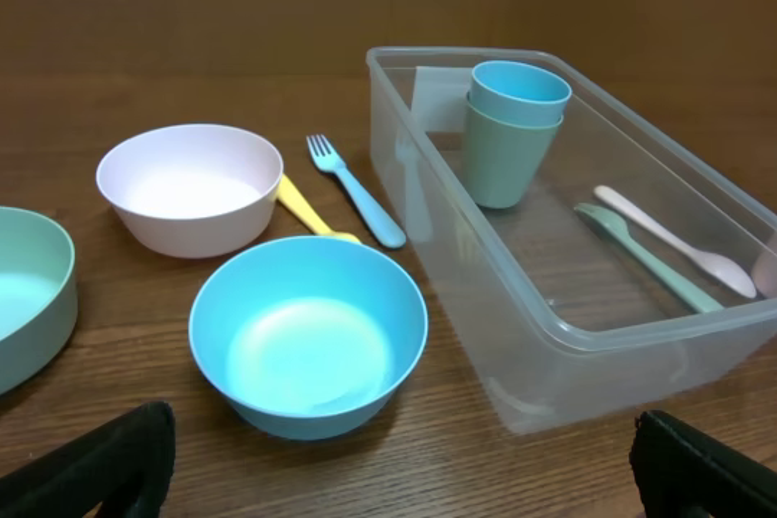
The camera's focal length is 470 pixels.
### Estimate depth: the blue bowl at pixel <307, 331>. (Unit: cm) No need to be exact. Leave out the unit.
28

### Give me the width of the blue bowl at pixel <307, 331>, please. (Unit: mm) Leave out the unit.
116

